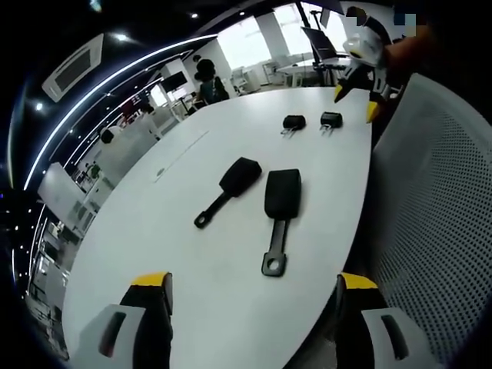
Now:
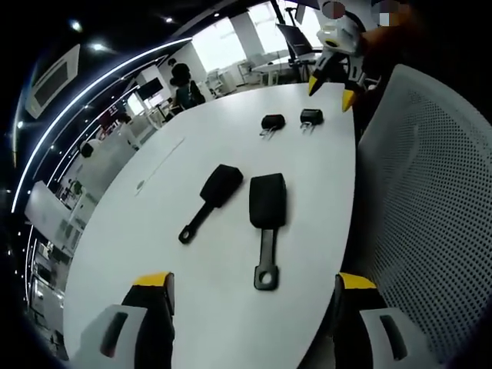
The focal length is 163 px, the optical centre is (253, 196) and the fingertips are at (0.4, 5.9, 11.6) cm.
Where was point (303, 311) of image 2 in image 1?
[305, 300]
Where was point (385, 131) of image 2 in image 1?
[399, 138]
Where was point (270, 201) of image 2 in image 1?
[286, 194]
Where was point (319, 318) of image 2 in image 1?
[319, 310]
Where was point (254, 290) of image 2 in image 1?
[262, 275]
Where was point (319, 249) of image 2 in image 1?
[327, 242]
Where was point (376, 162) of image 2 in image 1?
[389, 166]
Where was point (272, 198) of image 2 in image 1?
[287, 192]
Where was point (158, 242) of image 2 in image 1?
[172, 228]
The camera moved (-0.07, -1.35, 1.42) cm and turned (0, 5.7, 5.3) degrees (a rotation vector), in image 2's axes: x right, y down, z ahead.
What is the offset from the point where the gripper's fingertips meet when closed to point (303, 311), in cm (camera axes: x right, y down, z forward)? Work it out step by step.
Same point in image 1: (305, 300)
Lens distortion: too large to triangulate
Depth ≈ 13.9 cm
Right of the camera ≈ 5.3 cm
Down from the camera ≈ 12.4 cm
From the fingertips = (right, down, depth) − fingertips = (5.3, 12.4, 13.9) − (0.4, 5.9, 11.6) = (4.9, 6.5, 2.3) cm
Between the fingers? no
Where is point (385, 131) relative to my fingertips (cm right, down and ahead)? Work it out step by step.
Same point in image 1: (399, 138)
Lens distortion: too large to triangulate
Depth ≈ 16.8 cm
Right of the camera ≈ 19.4 cm
Down from the camera ≈ -9.6 cm
From the fingertips = (right, down, depth) − fingertips = (19.4, -9.6, 16.8) − (0.4, 5.9, 11.6) = (19.0, -15.5, 5.2) cm
Between the fingers? no
